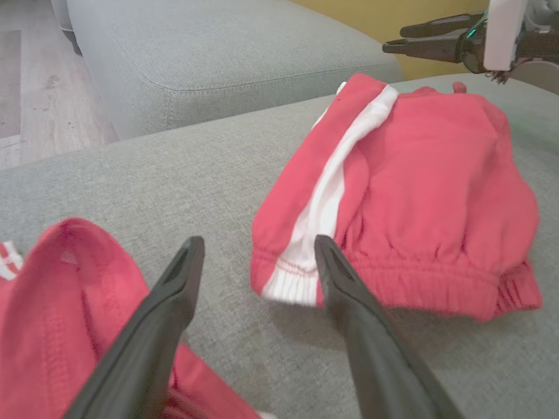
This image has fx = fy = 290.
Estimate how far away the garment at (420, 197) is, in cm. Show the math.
True size ~ 13.1 cm
Edges: (275, 184), (537, 208)
Size in pixels = sqrt((537 - 275)**2 + (208 - 184)**2) = 263 px
Distance from the camera = focal length * true size / size in pixels = 290 * 13.1 / 263 = 14.4 cm
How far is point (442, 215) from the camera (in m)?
0.12
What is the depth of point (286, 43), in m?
0.49
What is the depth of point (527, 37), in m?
0.22
